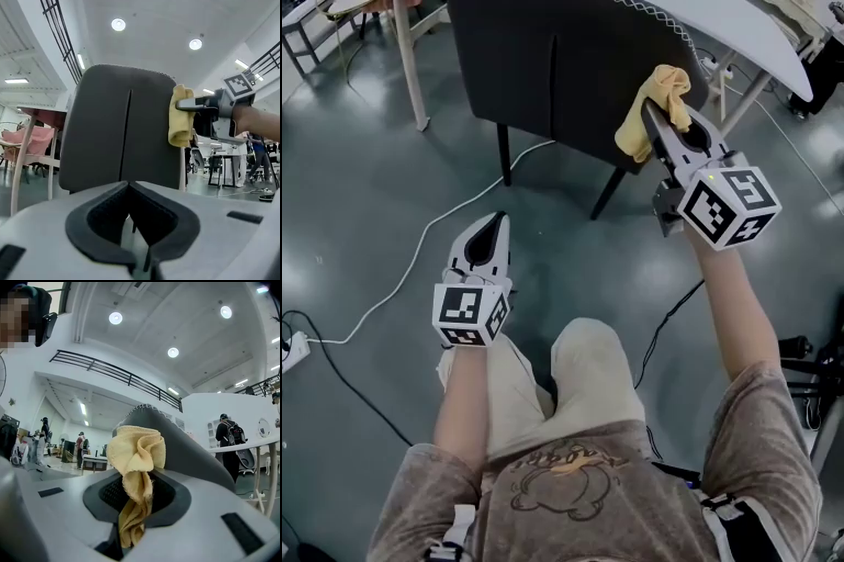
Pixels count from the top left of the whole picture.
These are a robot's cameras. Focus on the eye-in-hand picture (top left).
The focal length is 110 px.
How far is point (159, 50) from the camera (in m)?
4.947
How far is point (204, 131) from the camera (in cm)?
26.1
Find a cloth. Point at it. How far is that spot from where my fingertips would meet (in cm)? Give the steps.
Where the fingertips would meet: at (136, 180), depth ≈ 11.0 cm
Cloth: at (180, 116), depth ≈ 27.0 cm
Ahead = object depth − fingertip depth = 27.0 − 11.0 = 16.0 cm
Right of the fingertips ≈ 12.6 cm
Down from the fingertips ≈ -8.9 cm
Total distance = √(ahead² + right² + down²) = √(16.0² + 12.6² + (-8.9)²) = 22.2 cm
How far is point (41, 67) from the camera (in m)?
2.420
